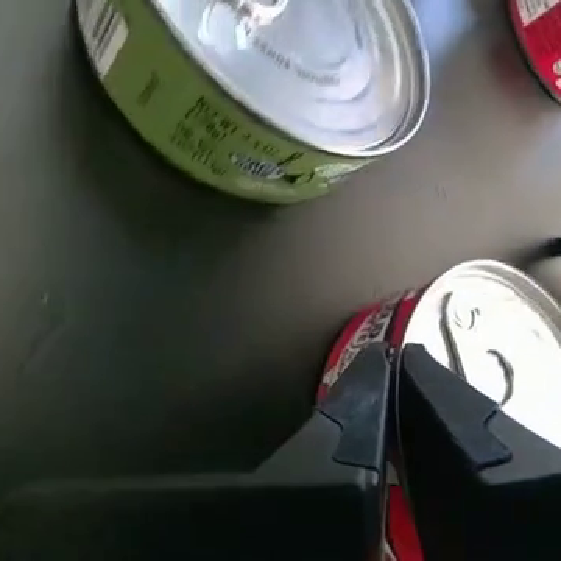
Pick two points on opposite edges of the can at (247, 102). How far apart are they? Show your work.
Physical size ≈ 7.6 cm
Opposite edges: (114, 102), (426, 102)
Size in the image = 426 - 114 = 312 px
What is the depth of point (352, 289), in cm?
14.5
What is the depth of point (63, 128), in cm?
10.2
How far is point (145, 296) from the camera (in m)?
0.10
